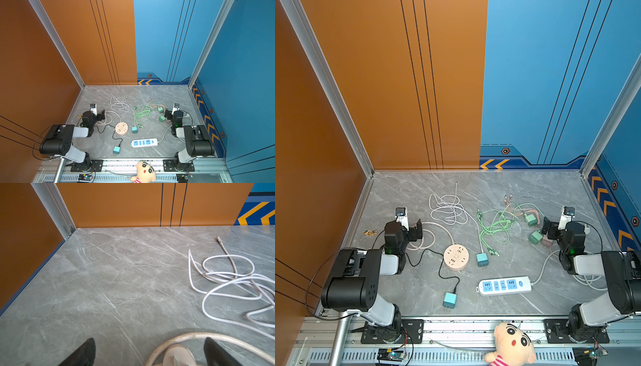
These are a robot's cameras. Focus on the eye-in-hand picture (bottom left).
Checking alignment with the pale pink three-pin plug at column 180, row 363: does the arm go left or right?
Relative to the end effector, the pale pink three-pin plug at column 180, row 363 falls on the right.

